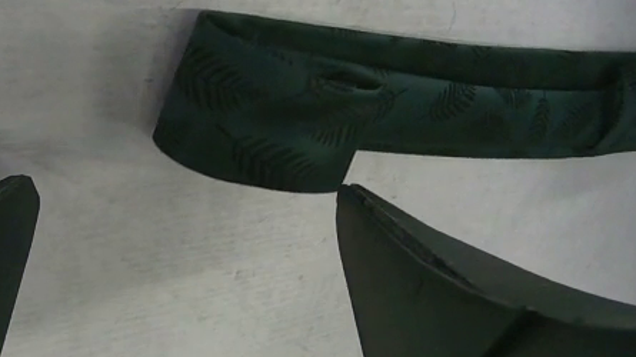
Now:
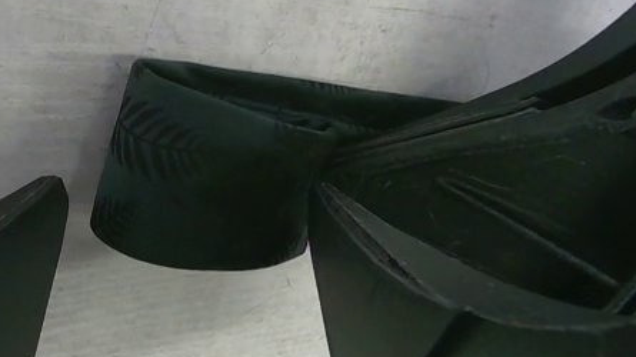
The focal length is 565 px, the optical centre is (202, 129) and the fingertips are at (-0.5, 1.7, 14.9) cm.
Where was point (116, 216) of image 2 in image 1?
[173, 133]
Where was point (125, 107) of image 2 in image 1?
[188, 51]
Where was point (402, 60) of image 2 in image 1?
[385, 2]
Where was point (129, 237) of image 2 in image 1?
[183, 151]
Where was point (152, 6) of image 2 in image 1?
out of view
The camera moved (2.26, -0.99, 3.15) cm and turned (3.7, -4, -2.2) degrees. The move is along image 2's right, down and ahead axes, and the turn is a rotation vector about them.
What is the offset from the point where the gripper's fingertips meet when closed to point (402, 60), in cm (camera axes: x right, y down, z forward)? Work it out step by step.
Match in image 1: (385, 2)
Lens distortion: small
Without the rotation = (385, 2) rotated by (-3.7, 4, 2.2) degrees = (431, 45)
Parallax in x = 431 - 402 = 29 px
Pixels from centre = 431 - 202 = 229 px
Depth = (focal length * move right - pixels from centre * move ahead) / parallax = (565 * 2.26 - 229 * 3.15) / 29 = (1276.9 - 721.35) / 29 = 555.55 / 29 = 19.2 cm
Right of the camera = (x - centre x) * depth / focal length = (402 - 202) * 19.2 / 565 = 6.8 cm
Down from the camera = (y - centre y) * depth / focal length = (60 - 129) * 19.2 / 565 = -2.3 cm
Offset = (right, down, depth) - fingertips = (6.8, -2.3, 19.2) - (-0.5, 1.7, 14.9) = (7.3, -4.0, 4.3) cm
Between the fingers? no
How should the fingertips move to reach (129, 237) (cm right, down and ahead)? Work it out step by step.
Match in image 1: (183, 151)
Lens distortion: small
Without the rotation = (183, 151) rotated by (-3.7, 4, 2.2) degrees = (221, 188)
Parallax in x = 221 - 129 = 92 px
Pixels from centre = 221 - 202 = 19 px
Depth = (focal length * move right - pixels from centre * move ahead) / parallax = (565 * 2.26 - 19 * 3.15) / 92 = (1276.9 - 59.85) / 92 = 1217.05 / 92 = 13.2 cm
Right of the camera = (x - centre x) * depth / focal length = (129 - 202) * 13.2 / 565 = -1.7 cm
Down from the camera = (y - centre y) * depth / focal length = (237 - 129) * 13.2 / 565 = 2.5 cm
Offset = (right, down, depth) - fingertips = (-1.7, 2.5, 13.2) - (-0.5, 1.7, 14.9) = (-1.2, 0.8, -1.7) cm
Between the fingers? yes
